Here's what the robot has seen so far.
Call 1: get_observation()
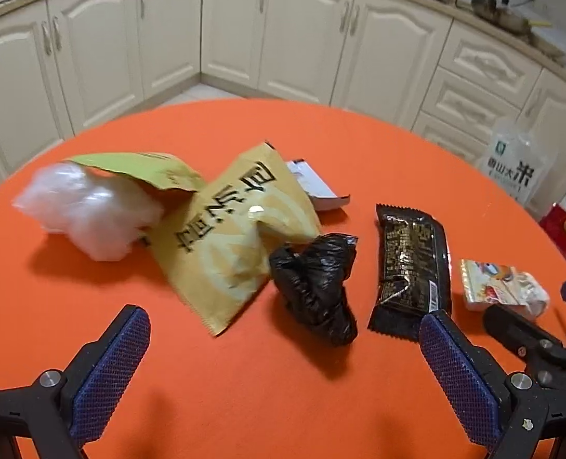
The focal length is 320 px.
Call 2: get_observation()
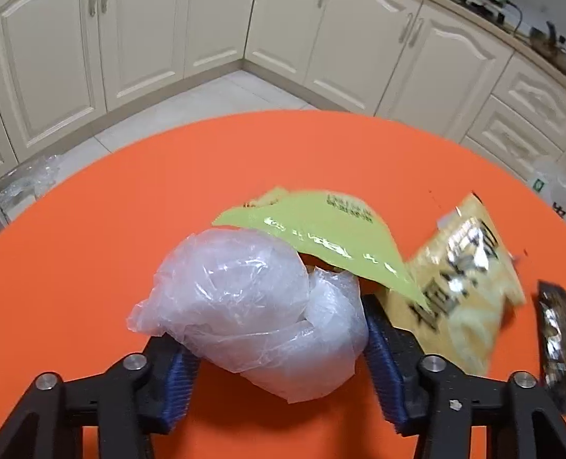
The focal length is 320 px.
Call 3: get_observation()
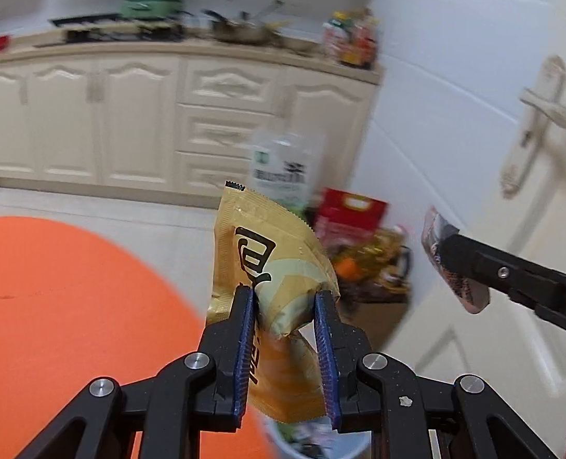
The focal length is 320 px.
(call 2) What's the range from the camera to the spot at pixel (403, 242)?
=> 0.216 m
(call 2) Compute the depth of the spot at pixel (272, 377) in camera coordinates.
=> 0.092 m
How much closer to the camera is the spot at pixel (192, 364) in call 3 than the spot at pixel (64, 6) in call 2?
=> 0.515 m
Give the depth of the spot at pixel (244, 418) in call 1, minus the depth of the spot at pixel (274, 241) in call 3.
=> 0.028 m
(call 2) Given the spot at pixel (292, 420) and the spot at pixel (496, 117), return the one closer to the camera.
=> the spot at pixel (292, 420)
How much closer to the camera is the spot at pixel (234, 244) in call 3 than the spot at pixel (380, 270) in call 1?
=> 0.090 m
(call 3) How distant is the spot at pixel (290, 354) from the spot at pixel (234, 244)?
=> 0.047 m
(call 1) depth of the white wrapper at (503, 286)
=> 0.181 m
